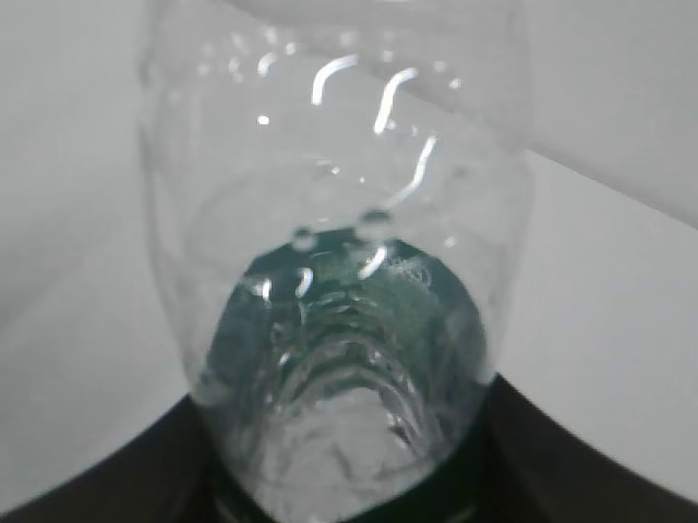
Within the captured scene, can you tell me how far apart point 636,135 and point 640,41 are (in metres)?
0.086

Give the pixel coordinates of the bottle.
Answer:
[337,250]

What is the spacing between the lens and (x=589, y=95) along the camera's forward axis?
0.473 meters

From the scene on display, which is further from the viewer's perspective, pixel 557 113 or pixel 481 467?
pixel 557 113

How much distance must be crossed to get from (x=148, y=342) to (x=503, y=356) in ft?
0.744

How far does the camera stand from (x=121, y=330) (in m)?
0.311

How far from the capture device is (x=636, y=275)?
450mm

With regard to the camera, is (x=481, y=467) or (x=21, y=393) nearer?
(x=481, y=467)

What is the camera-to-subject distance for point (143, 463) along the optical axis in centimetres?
7.2

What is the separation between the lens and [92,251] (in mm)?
340

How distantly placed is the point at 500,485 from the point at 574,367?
334 millimetres

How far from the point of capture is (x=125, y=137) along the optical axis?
1.350ft

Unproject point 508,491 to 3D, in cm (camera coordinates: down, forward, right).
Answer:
(3.1, 6.7, 1.9)

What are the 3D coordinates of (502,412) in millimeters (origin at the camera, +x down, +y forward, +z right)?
(27, 84, 24)

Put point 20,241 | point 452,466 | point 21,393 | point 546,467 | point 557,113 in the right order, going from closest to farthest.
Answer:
1. point 546,467
2. point 452,466
3. point 21,393
4. point 20,241
5. point 557,113

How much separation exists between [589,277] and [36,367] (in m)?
0.391

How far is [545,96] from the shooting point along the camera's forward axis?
1.609 feet

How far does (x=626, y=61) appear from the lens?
0.441 metres
